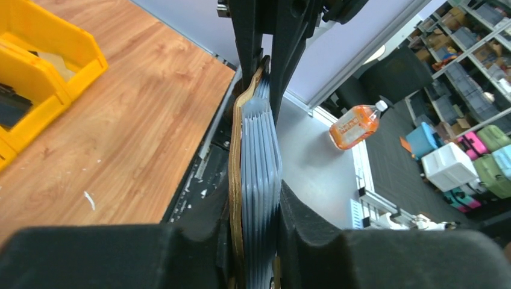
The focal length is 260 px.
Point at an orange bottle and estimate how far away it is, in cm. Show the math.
Pixel: (357, 124)
Edges: (334, 143), (384, 102)
Span in pixels = √((384 − 334)² + (143 − 102)²) = 65 px
Actual span ≈ 20.3 cm
Distance = focal length × actual span ÷ span in pixels = 260 × 20.3 ÷ 65 = 81.2 cm
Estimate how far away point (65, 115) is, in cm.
44.6
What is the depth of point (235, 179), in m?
0.100
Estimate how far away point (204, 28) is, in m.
0.830
